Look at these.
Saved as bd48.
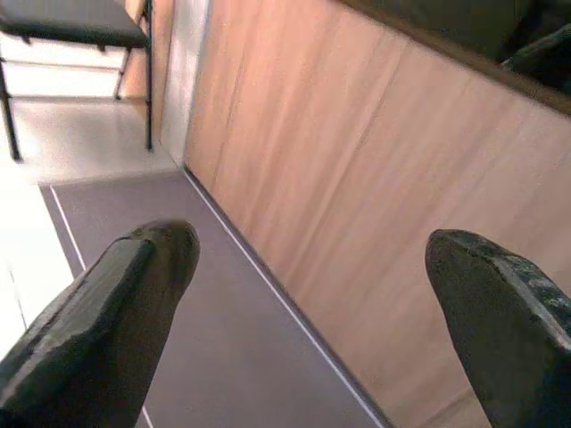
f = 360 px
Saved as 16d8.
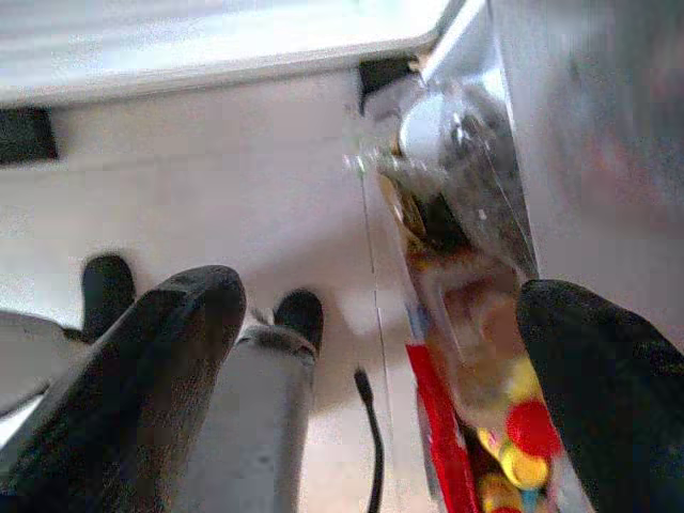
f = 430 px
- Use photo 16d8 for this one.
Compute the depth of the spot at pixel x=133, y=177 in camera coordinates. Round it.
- Somewhere near 0.63 metres.
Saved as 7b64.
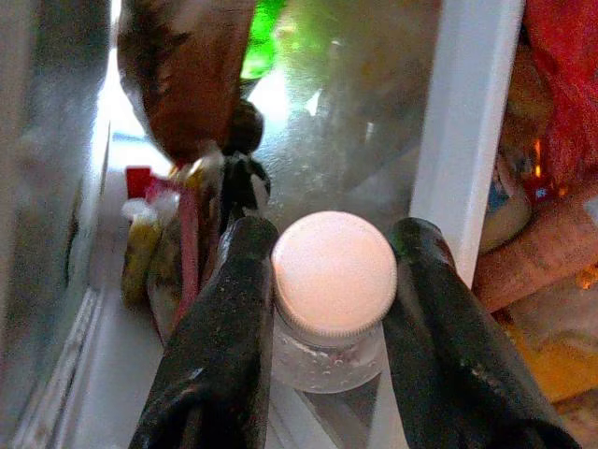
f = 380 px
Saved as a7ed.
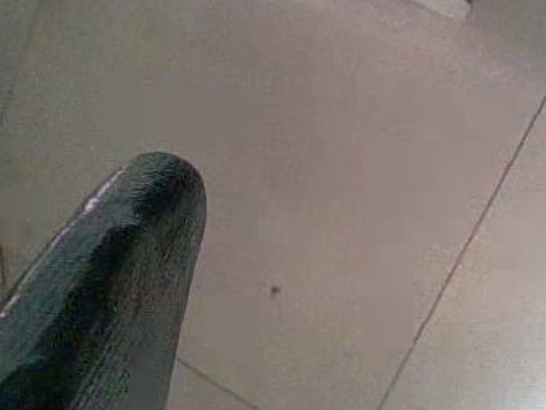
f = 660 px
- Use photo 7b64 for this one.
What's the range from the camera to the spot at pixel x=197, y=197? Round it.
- 0.42 metres.
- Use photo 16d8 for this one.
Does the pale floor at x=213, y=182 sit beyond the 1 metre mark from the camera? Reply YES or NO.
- NO
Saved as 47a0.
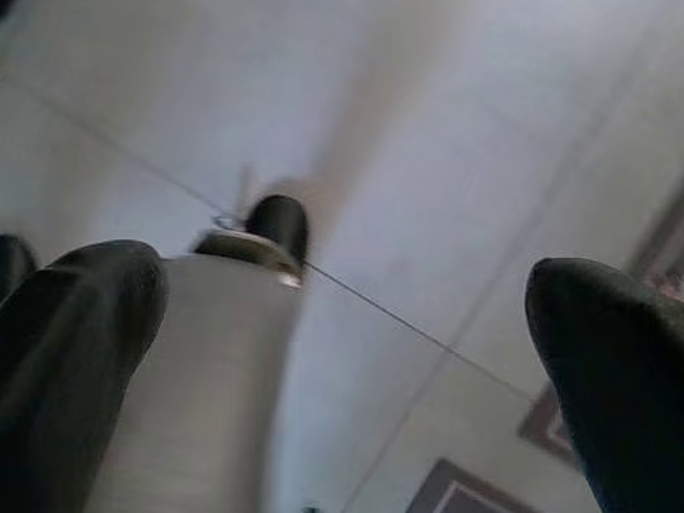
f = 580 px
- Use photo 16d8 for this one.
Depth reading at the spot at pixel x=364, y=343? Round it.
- Approximately 0.68 metres.
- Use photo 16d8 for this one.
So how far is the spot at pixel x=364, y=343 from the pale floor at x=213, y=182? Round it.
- roughly 0.33 metres
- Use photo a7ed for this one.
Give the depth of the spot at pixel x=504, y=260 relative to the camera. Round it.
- The spot at pixel x=504, y=260 sits about 0.65 metres away.
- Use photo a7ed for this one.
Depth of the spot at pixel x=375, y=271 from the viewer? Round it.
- 0.71 metres or so.
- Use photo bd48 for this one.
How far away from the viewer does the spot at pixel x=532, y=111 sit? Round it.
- It's about 0.51 metres away.
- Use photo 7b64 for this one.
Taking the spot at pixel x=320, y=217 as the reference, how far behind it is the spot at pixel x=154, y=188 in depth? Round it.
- Roughly 0.35 metres.
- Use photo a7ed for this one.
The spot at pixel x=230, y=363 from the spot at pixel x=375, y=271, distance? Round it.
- ~0.22 metres
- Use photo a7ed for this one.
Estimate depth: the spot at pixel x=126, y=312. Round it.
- I'd estimate 0.07 metres.
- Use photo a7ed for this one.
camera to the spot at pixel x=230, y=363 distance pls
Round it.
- The depth is 0.81 metres.
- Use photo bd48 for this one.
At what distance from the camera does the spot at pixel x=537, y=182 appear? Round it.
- About 0.51 metres from the camera.
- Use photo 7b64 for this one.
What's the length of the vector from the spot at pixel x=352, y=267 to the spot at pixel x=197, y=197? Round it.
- My estimate is 0.36 metres.
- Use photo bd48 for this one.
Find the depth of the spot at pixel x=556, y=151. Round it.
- Maybe 0.49 metres.
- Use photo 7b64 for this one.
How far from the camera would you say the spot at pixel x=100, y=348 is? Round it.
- I'd estimate 0.39 metres.
